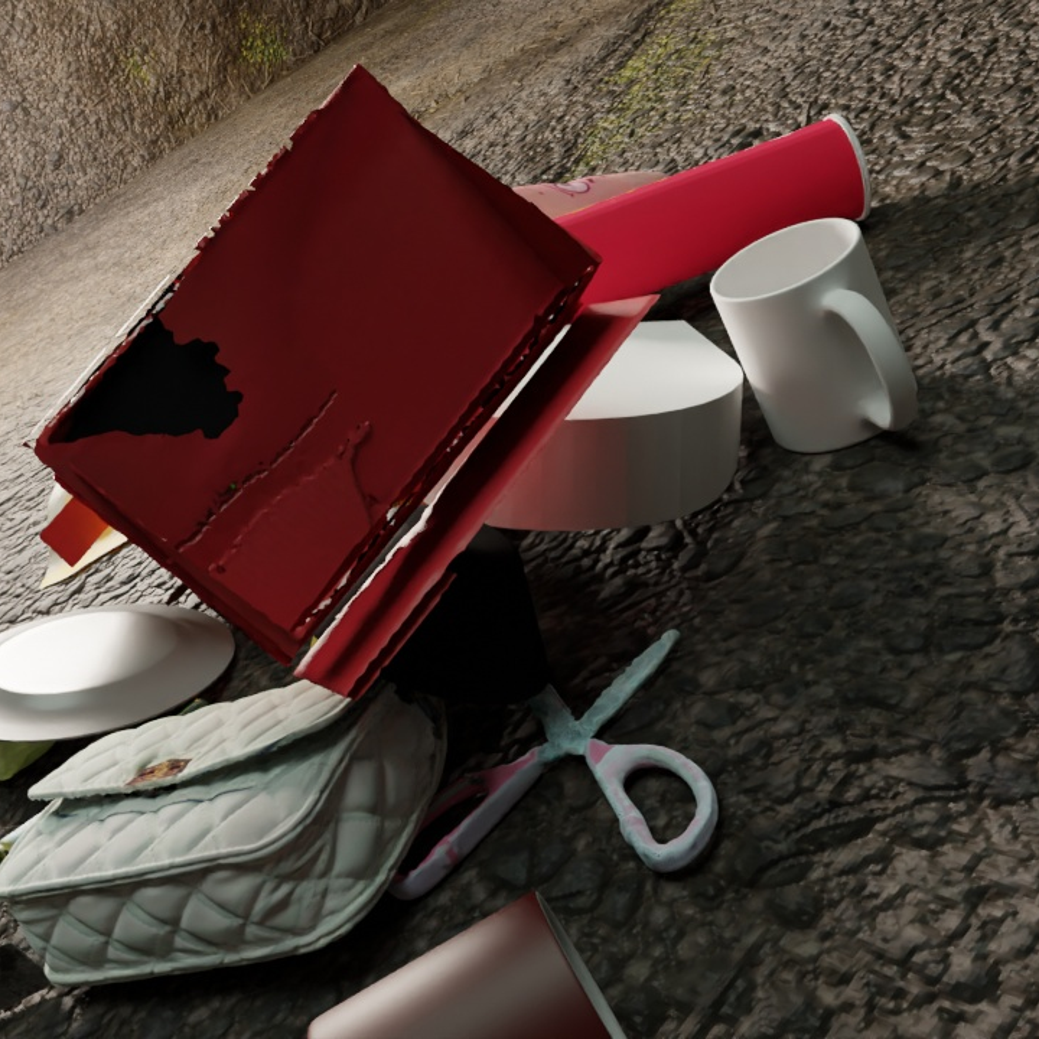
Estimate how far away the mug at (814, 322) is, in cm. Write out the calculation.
Endpoints: (777, 230), (856, 444)
Real span ~ 11.0 cm
Apparent span = sqrt((856 - 777)**2 + (444 - 230)**2) = 228 px
Focal length ~ 1320 px
Distance = focal length * real span / apparent span = 1320 * 11.0 / 228 = 63.7 cm
